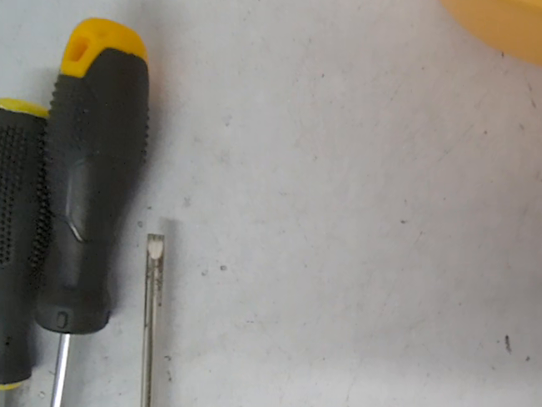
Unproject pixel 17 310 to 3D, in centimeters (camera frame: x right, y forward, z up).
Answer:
(-7.6, 19.1, -3.3)

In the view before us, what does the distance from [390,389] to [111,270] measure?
0.10m

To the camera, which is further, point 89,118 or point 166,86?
point 166,86

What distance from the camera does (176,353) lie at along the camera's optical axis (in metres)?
0.19

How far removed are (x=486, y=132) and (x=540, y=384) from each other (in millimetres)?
71

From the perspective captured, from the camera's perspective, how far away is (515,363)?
0.493ft

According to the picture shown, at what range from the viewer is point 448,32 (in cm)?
16.8

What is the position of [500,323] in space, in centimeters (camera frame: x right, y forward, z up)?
(6.8, 15.3, -3.3)

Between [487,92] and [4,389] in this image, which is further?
[4,389]

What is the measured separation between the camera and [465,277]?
0.16 meters

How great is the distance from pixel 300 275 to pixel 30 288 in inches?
3.31

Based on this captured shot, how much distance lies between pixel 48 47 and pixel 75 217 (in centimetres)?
6.4

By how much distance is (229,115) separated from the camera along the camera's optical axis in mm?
189

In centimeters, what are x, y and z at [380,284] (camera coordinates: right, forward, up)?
(3.4, 16.7, -2.3)

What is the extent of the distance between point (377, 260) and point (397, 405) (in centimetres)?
4.2

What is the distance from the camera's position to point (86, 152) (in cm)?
17.6

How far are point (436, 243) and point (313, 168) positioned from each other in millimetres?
44

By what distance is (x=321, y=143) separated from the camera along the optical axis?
0.582 ft

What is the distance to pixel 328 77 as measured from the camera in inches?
7.04

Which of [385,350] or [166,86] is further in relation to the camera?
[166,86]

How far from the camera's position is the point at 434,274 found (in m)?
0.16
